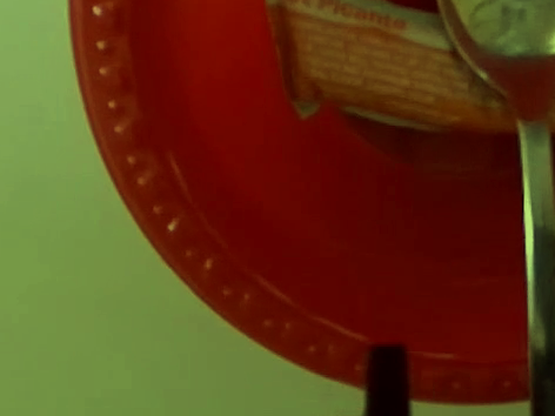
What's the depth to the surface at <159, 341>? About 24.1cm from the camera.
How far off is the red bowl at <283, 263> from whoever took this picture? About 17.9cm from the camera.
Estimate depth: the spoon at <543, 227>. The depth is 17.4cm.
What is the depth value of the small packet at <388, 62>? Estimated at 18.6cm.
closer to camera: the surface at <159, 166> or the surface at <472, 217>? The surface at <159, 166> is closest.
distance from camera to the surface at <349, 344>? Approximately 17.5cm.
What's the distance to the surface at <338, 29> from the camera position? I'd say 18.5cm.
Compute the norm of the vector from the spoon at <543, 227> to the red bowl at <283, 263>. Somewhere around 5.4cm.
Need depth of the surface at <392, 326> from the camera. The depth is 17.7cm.
